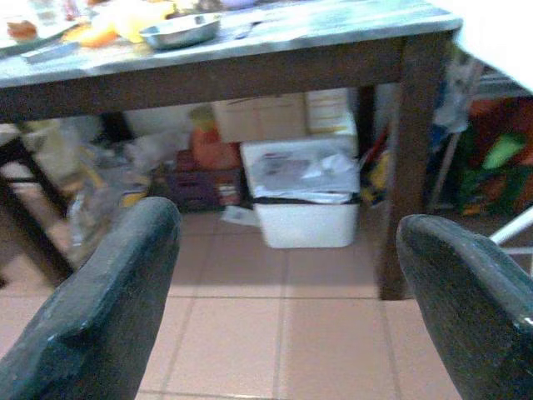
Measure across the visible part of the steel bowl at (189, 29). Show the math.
Actual span: about 12.9 cm
Edge pixels: (144, 39), (219, 24)
Span in the image = sqrt((219 - 144)^2 + (39 - 24)^2) = 76 px
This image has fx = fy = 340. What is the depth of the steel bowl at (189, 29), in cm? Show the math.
Distance from the camera = focal length * actual span / span in the image = 340 * 12.9 / 76 = 57.7 cm
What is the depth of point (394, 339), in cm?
84.8
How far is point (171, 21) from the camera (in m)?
0.65
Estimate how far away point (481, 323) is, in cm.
6.6
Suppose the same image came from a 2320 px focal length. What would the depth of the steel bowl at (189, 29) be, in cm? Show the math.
Distance from the camera = focal length * actual span / span in the image = 2320 * 12.9 / 76 = 393.8 cm
